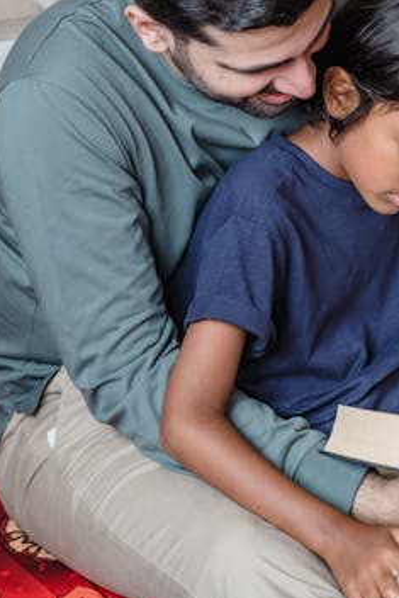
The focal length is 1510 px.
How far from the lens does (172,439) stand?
4.30 ft

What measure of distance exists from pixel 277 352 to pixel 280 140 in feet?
0.66

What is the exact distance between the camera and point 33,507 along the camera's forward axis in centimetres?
154

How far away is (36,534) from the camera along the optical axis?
5.16 feet

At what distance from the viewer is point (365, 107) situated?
1.36 meters

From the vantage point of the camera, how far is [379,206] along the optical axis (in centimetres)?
138

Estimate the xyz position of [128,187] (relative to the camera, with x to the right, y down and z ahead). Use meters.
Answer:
(-0.06, -0.10, 1.37)

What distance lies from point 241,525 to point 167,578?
11 centimetres

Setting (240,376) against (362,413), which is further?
(240,376)

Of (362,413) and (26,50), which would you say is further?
(26,50)

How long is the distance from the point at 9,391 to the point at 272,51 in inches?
19.1

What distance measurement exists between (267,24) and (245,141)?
236 mm

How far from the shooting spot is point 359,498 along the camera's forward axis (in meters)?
1.31

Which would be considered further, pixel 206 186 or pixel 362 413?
pixel 206 186

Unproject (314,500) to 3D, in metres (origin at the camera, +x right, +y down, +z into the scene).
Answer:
(0.10, 0.17, 1.28)

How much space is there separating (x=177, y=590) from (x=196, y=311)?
9.8 inches

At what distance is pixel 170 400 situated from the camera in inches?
51.7

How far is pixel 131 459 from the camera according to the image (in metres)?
1.42

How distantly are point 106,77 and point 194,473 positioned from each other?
37cm

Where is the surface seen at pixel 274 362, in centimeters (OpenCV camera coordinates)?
(7, 6, 143)

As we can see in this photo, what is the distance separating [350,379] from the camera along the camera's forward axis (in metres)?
1.45
